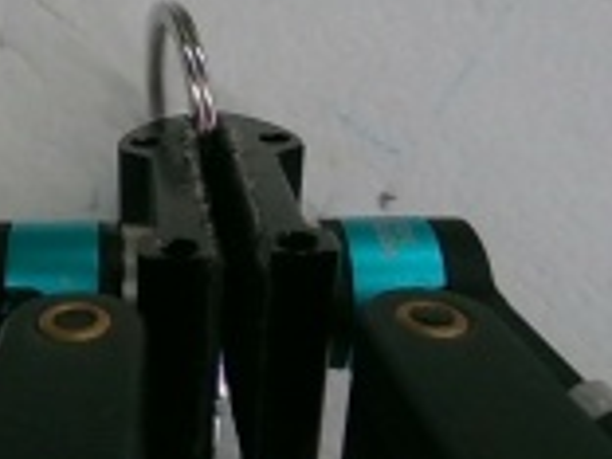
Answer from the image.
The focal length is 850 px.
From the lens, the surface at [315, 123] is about thirteen centimetres away.
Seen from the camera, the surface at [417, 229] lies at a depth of nine centimetres.
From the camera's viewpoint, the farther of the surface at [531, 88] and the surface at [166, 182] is the surface at [531, 88].
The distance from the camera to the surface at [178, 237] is nine centimetres.
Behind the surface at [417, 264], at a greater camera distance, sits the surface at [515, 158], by four centimetres.
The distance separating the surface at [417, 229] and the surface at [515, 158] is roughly five centimetres.
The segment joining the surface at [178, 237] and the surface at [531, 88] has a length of eight centimetres.
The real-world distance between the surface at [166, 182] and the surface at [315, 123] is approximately four centimetres.
